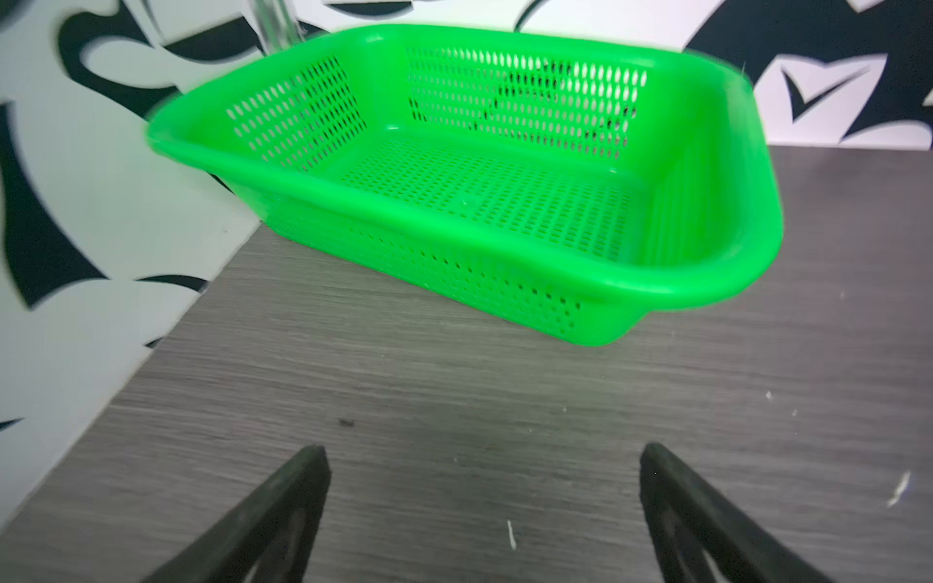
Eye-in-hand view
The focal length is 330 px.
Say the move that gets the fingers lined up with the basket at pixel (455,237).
left by 8 mm, up by 40 mm
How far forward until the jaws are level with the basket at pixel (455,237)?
71 mm
